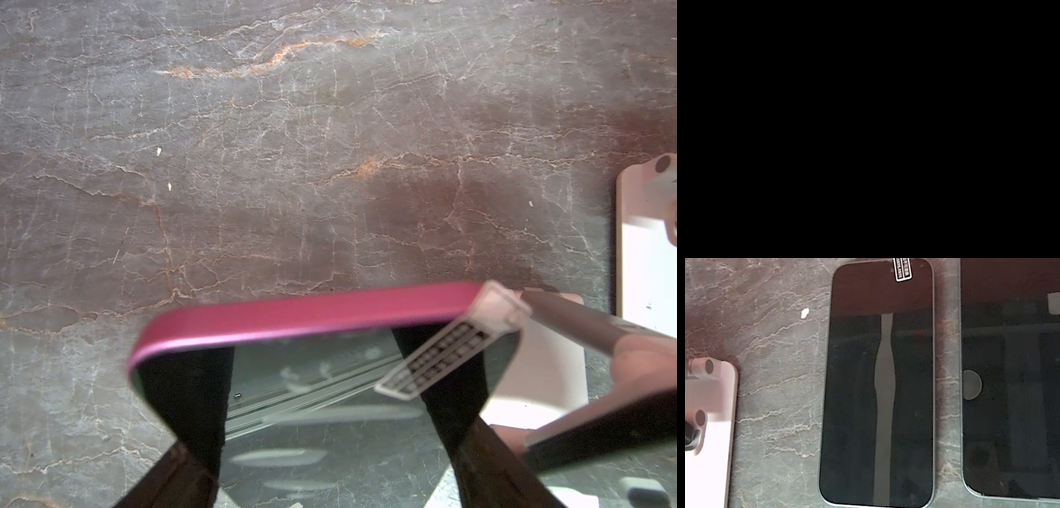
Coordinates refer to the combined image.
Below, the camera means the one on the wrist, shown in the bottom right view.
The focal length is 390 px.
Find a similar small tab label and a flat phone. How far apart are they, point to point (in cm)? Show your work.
Similar small tab label: pixel (902, 261), depth ≈ 25.8 cm
Flat phone: pixel (879, 388), depth ≈ 24.1 cm
Difference across the image ≈ 7.8 cm
Depth difference = 25.8 − 24.1 = 1.7 cm
Total distance = √(difference across the image² + depth difference²) = √(7.8² + 1.7²) = 8.0 cm
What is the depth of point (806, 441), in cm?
25.0
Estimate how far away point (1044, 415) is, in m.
0.21
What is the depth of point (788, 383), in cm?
26.4
